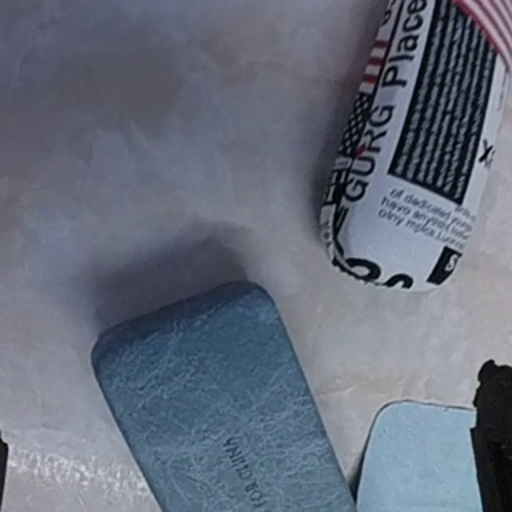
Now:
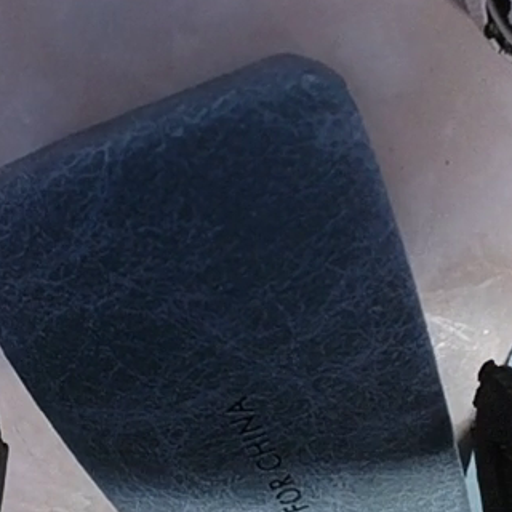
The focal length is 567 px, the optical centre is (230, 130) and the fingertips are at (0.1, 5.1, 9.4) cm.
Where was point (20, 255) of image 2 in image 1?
[134, 372]
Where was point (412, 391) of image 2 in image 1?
[310, 431]
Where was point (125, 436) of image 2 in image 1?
[176, 461]
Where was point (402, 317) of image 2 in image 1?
[301, 393]
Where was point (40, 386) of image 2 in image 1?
[137, 436]
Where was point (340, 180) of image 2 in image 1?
[270, 333]
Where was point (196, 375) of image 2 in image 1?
[210, 425]
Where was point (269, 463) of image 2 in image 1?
[245, 474]
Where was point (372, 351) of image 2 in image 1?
[289, 409]
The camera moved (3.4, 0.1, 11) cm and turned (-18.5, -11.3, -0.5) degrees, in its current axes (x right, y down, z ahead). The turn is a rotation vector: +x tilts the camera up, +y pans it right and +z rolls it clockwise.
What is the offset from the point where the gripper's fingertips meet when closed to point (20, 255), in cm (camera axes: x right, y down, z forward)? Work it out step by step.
In image 1: (134, 372)
Lens distortion: large, but it has little effect on this depth
Corrected for the turn = (134, 372) rotated by (18.5, 11.3, 0.5) degrees = (249, 173)
Parallax in x = 249 - 20 = 229 px
Pixels from centre = 249 - 230 = 19 px
Depth = (focal length · move right - pixels from centre · move ahead) / parallax = (567 · 3.4 - 19 · 11) / 229 = (1927.8 - 209) / 229 = 1718.8 / 229 = 7.5 cm
Right of the camera ≈ -3.0 cm
Down from the camera ≈ 1.8 cm
From the fingertips = (right, down, depth) - fingertips = (-3.0, 1.8, 7.5) - (0.1, 5.1, 9.4) = (-3.1, -3.3, -1.9) cm
Between the fingers? no
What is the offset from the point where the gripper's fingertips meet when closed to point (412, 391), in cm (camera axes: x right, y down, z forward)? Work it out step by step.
In image 1: (310, 431)
Lens distortion: too large to triangulate
Depth ≈ 8.4 cm
Right of the camera ≈ 3.0 cm
Down from the camera ≈ 4.3 cm
From the fingertips = (right, down, depth) - fingertips = (3.0, 4.3, 8.4) - (0.1, 5.1, 9.4) = (2.9, -0.8, -1.0) cm
Between the fingers? maybe
